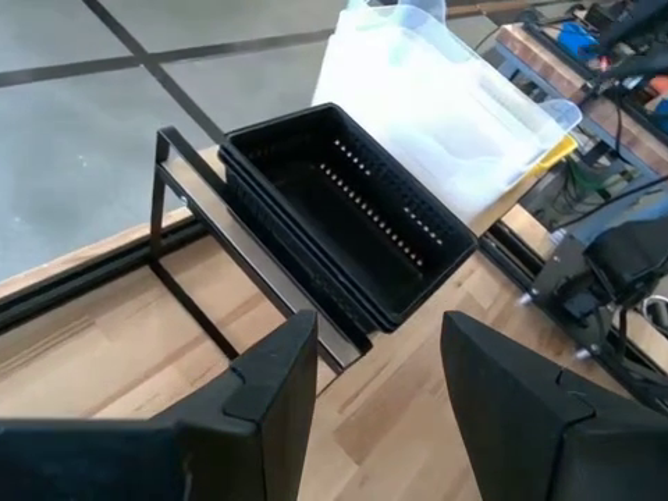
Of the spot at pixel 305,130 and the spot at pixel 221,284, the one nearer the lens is the spot at pixel 305,130.
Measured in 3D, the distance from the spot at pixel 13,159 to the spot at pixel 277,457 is 180.5 centimetres.
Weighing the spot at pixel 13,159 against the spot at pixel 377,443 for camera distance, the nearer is the spot at pixel 377,443.
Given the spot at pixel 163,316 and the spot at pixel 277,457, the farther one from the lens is the spot at pixel 163,316.
